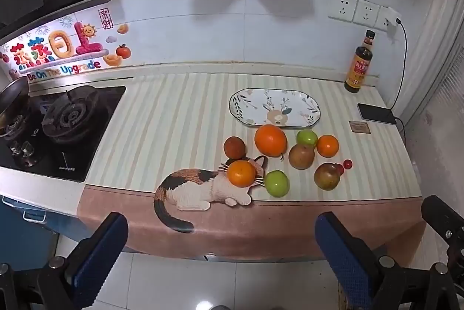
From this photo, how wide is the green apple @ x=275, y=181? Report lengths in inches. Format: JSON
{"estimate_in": 2.2}
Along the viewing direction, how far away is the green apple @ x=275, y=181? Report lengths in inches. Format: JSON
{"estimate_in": 19.2}
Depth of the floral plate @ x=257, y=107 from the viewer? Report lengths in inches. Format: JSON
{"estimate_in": 26.5}
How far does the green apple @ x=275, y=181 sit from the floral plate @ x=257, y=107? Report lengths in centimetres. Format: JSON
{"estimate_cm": 26.8}
